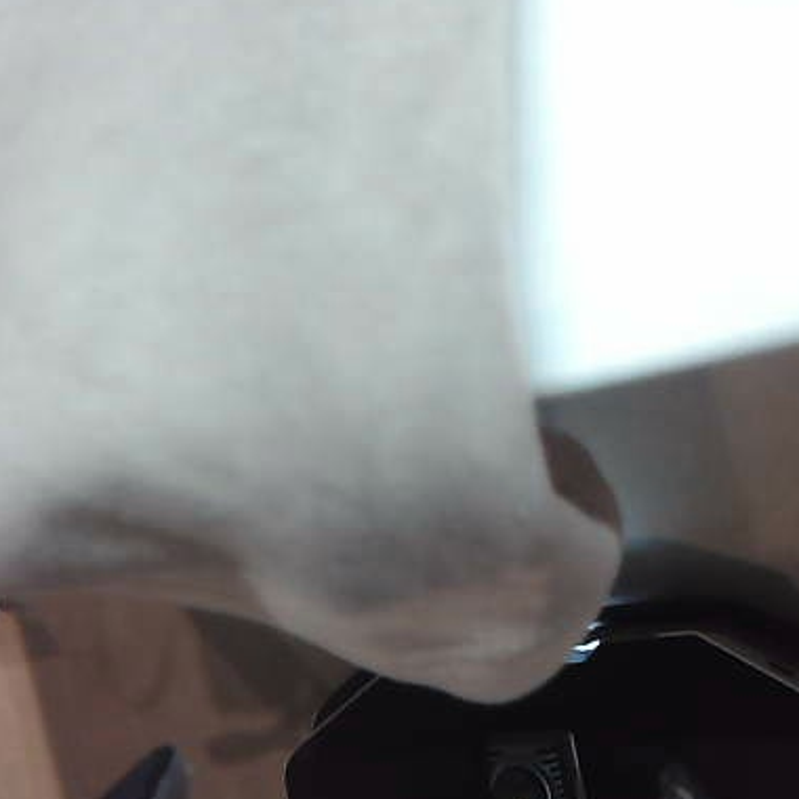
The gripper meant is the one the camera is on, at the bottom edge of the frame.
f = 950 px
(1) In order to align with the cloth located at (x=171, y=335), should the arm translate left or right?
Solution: Left
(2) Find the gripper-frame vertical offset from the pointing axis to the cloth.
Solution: Up by 0.034 metres
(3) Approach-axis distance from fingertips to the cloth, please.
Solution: Around 0.031 metres
